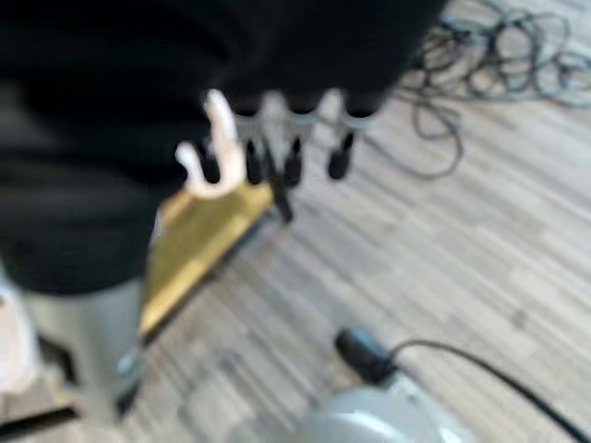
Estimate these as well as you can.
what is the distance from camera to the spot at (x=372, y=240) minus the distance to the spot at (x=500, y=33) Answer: I'd say -11.4 cm.
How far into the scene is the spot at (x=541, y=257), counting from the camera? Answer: Somewhere near 59.7 cm.
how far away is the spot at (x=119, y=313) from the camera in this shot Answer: Looks like 11.8 cm.
